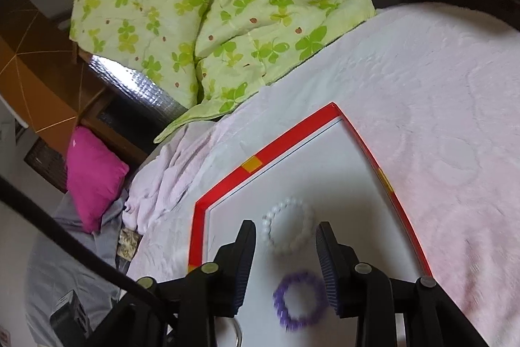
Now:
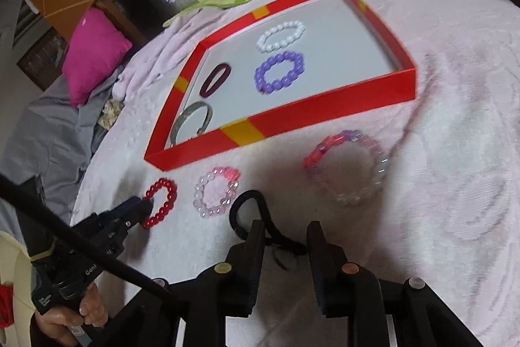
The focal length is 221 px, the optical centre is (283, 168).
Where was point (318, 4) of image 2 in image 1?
[318, 144]
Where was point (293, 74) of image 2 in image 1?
[318, 312]
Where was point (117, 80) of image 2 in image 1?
[124, 207]
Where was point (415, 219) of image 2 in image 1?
out of view
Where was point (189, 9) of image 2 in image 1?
[174, 126]
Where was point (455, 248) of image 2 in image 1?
out of view
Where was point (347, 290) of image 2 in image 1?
on the gripper
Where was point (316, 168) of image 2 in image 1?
out of view
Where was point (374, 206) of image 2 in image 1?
out of view
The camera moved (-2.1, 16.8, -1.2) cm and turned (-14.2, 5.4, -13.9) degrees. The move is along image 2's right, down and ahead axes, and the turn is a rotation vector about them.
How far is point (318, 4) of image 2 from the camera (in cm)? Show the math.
Match in image 1: (318, 144)
Lens distortion: too large to triangulate
Depth by eye ≈ 26.8 cm
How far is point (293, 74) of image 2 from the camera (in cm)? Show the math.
Match in image 1: (318, 312)
Lens distortion: too large to triangulate
Depth by eye ≈ 19.3 cm
